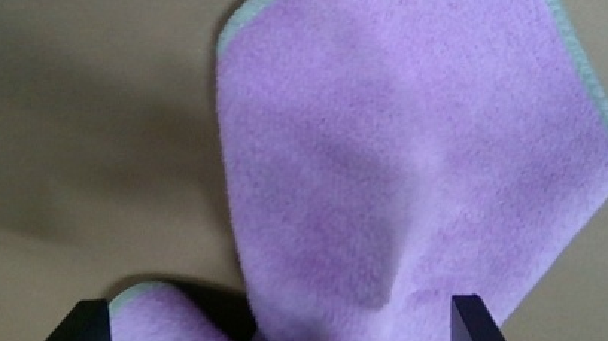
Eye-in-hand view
to point at the towel at (415,167) how must the gripper move in left right and up down
I need it in cm. Answer in JSON. Count right and up as positive. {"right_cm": 4.1, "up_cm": 3.3}
how far do I still have to push forward to be even with the towel at (415,167)
I need it in cm. Answer in JSON. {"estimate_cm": 2.6}
